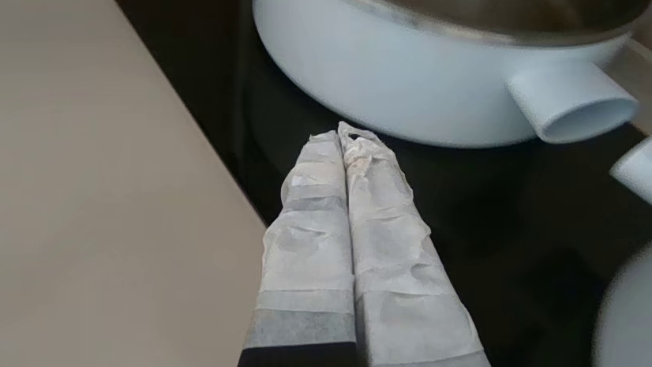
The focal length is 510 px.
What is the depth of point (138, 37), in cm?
45.6
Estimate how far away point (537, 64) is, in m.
0.349
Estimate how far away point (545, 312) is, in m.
0.313
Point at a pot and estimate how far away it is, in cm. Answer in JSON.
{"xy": [459, 1], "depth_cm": 54.8}
